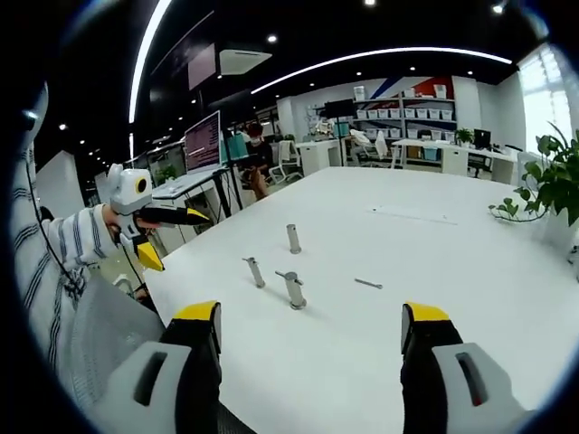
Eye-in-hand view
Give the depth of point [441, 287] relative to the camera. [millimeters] 250 mm
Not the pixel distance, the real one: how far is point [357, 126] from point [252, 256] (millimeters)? 5362 mm
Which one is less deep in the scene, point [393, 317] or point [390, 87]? Point [393, 317]
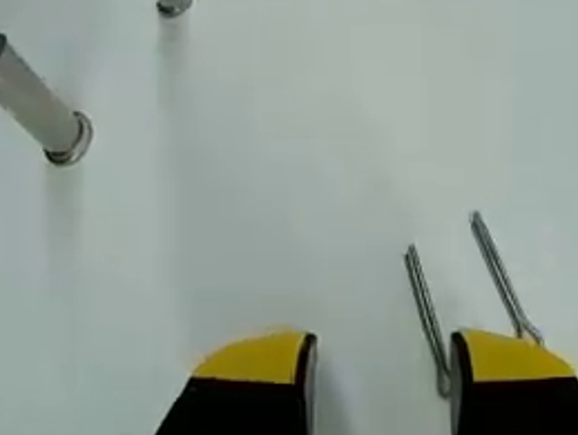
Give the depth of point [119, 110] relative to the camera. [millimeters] 198 mm
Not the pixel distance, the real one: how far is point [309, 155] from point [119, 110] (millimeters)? 91 mm
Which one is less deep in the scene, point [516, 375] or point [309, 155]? Point [516, 375]
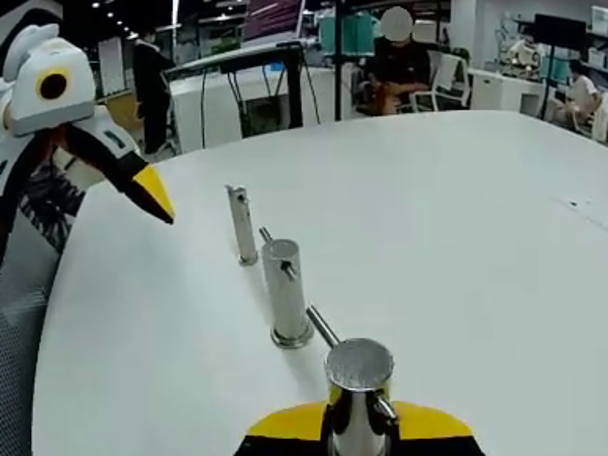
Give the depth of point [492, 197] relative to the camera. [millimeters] 344 mm
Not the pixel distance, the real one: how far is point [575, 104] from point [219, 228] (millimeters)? 4122 mm
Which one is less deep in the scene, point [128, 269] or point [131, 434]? Point [131, 434]
